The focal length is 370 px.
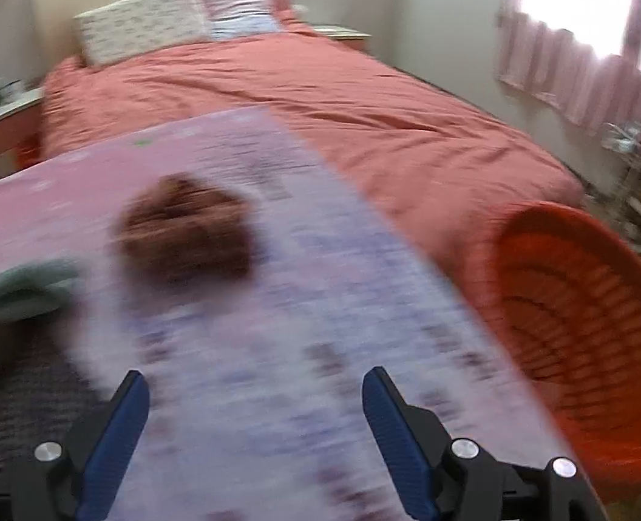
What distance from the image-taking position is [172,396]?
0.490 feet

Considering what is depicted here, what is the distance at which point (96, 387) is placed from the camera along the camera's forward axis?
0.477ft

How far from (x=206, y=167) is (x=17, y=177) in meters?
0.204

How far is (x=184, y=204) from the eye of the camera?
8.27 inches

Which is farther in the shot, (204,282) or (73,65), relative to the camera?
(73,65)

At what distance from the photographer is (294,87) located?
1.163m

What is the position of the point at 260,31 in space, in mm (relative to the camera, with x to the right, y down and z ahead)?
(-266, -1227, 1713)

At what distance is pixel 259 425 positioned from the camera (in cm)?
14.6

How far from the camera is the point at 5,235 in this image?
21.4 centimetres

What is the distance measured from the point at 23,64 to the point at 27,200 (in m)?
1.918

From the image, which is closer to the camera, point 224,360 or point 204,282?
point 224,360

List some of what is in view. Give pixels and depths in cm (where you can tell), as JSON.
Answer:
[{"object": "basket", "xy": [594, 339]}, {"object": "brown scrunchie", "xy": [187, 235], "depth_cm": 18.5}, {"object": "pink patterned tablecloth", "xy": [272, 472], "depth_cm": 13.1}]

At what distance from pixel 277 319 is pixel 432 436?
11.7 cm

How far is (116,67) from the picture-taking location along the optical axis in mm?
1346

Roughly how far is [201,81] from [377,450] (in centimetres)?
135.6

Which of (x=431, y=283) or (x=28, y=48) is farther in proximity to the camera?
(x=28, y=48)

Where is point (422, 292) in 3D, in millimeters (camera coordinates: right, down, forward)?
(59, 18, 209)

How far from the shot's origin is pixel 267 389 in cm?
15.8
